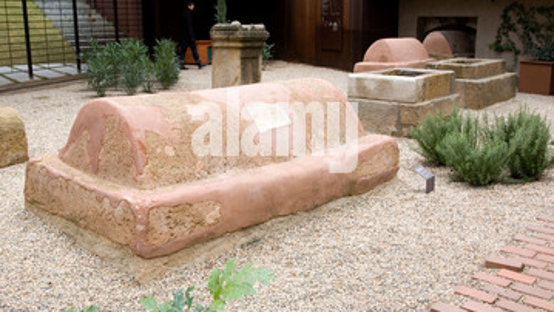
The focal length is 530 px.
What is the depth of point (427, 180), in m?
4.309
